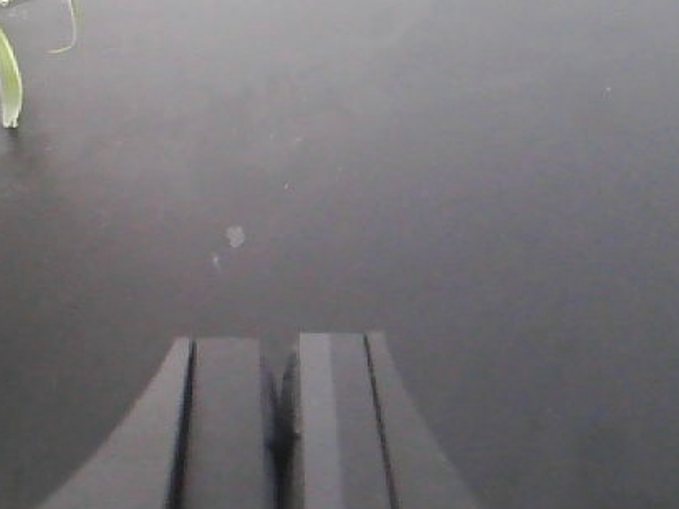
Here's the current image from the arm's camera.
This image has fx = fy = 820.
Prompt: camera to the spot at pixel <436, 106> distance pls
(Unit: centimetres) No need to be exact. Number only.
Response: 42

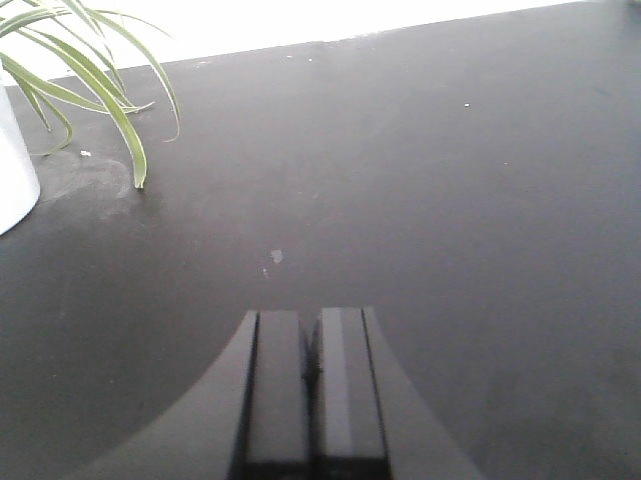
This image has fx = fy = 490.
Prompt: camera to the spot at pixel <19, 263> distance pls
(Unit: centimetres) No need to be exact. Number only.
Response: 38

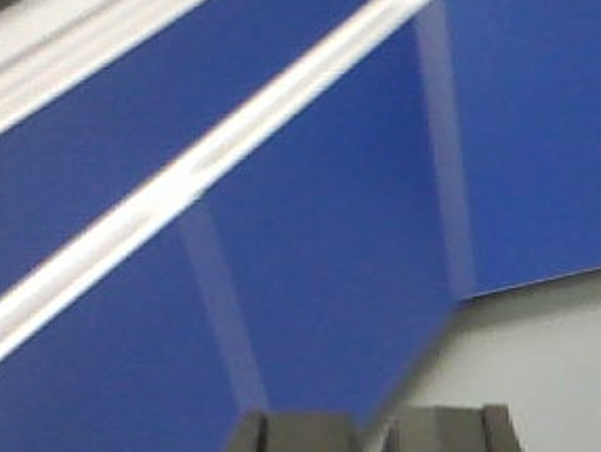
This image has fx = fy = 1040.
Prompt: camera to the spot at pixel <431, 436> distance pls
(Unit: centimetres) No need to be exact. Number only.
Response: 11

